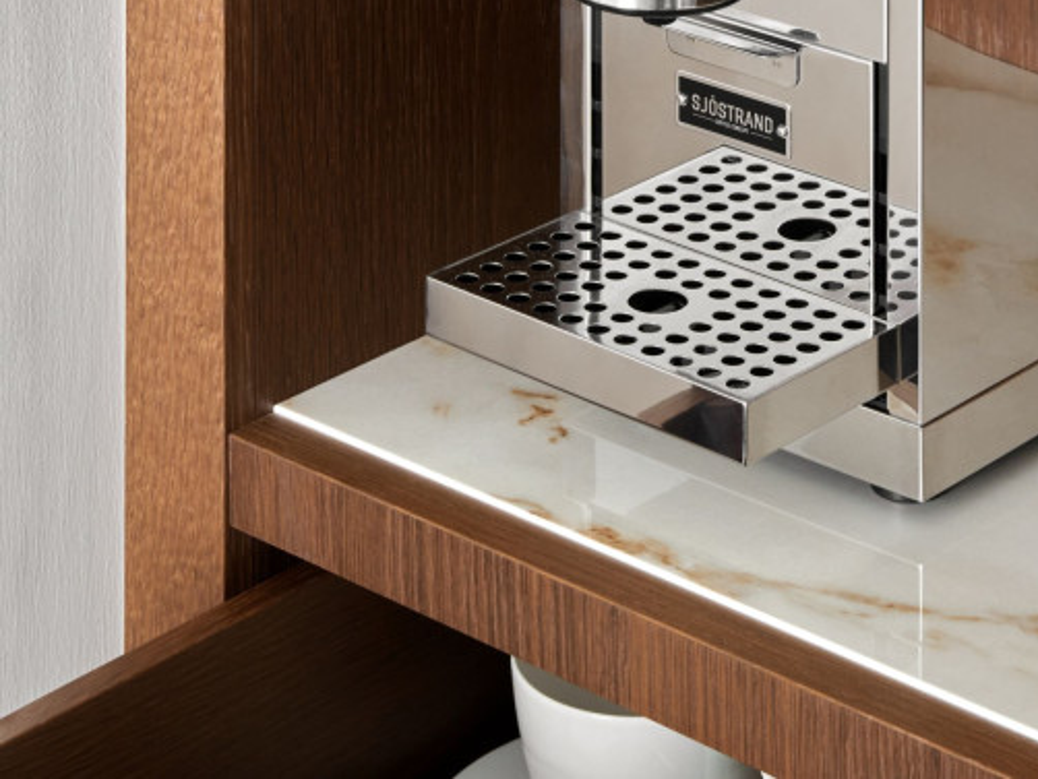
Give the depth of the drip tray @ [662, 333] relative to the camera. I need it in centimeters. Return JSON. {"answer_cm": 141.2}
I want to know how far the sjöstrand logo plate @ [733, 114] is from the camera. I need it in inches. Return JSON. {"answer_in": 57.7}
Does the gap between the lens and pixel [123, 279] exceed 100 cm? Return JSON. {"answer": true}
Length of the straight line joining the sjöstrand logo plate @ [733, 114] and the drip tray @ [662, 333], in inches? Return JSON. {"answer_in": 3.9}
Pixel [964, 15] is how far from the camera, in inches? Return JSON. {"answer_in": 55.4}
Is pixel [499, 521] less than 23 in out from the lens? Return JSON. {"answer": false}
